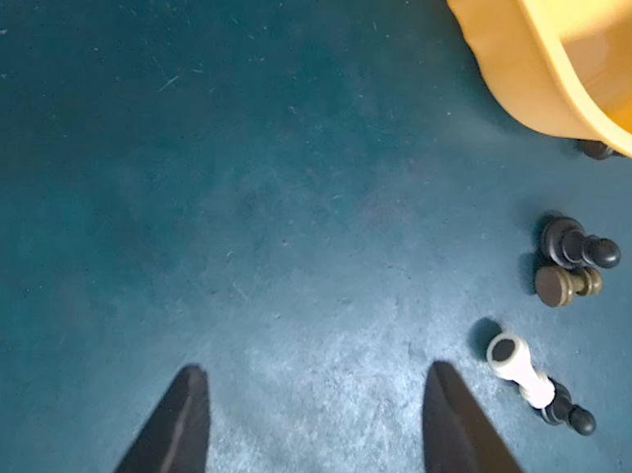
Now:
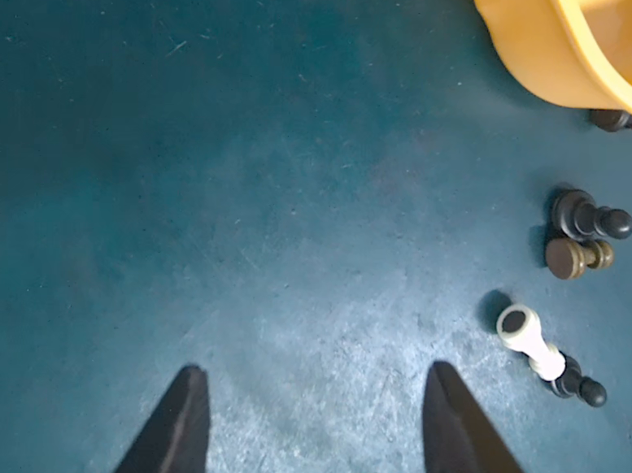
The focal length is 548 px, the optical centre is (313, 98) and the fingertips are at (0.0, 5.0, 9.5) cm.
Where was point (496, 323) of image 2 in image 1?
[486, 351]
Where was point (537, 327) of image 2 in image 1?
[526, 355]
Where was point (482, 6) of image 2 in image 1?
[471, 38]
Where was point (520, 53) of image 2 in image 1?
[507, 84]
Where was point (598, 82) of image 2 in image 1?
[578, 115]
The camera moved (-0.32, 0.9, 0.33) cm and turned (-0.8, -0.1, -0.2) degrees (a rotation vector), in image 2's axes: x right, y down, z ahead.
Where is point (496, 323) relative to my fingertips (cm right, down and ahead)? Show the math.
Match in image 1: (486, 351)
Lens distortion: small, but non-square pixels can throw off triangulation
Estimated depth ≈ 22.6 cm
Right of the camera ≈ 7.5 cm
Down from the camera ≈ 8.7 cm
Offset = (right, down, depth) − fingertips = (7.5, 8.7, 22.6) − (0.0, 5.0, 9.5) = (7.5, 3.7, 13.1) cm
Between the fingers? no
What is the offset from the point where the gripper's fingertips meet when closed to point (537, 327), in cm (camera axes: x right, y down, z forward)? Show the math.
Match in image 1: (526, 355)
Lens distortion: small, but non-square pixels can throw off triangulation
Estimated depth ≈ 21.5 cm
Right of the camera ≈ 8.8 cm
Down from the camera ≈ 8.4 cm
Offset = (right, down, depth) − fingertips = (8.8, 8.4, 21.5) − (0.0, 5.0, 9.5) = (8.8, 3.4, 12.0) cm
Between the fingers? no
